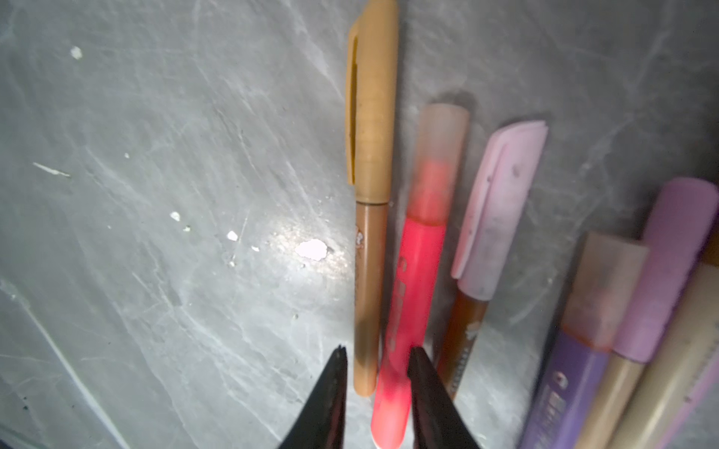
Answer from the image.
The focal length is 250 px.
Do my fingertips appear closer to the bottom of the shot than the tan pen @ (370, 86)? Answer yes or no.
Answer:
Yes.
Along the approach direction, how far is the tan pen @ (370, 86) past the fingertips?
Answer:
I'd say 2.6 cm.
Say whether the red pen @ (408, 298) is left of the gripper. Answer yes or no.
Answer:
no
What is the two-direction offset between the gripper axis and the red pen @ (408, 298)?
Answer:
It's 1.3 cm right and 2.3 cm up in the gripper's frame.
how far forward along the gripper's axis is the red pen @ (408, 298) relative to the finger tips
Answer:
That'd be 0.6 cm.
